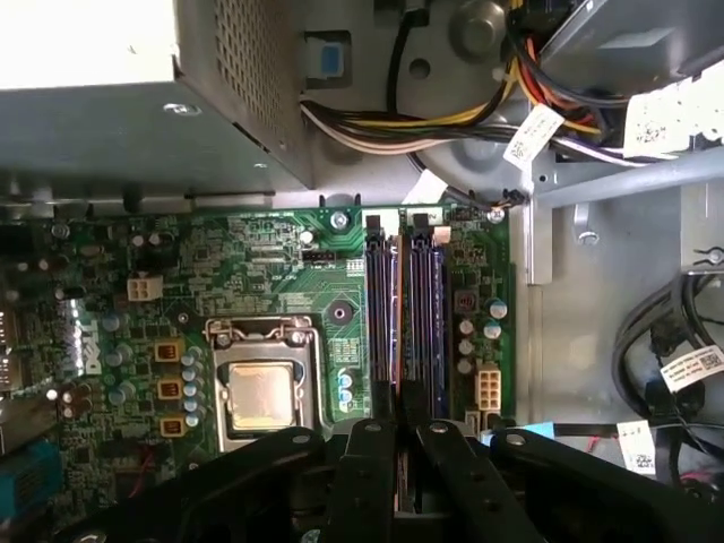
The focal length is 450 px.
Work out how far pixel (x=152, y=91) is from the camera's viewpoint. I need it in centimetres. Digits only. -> 6.9
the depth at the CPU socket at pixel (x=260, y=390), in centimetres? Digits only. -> 21.1
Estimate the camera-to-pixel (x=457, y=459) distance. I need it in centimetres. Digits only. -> 10.0
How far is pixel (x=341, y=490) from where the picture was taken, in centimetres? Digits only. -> 8.7
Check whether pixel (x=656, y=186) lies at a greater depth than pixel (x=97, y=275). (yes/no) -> No
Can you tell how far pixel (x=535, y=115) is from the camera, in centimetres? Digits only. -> 17.5
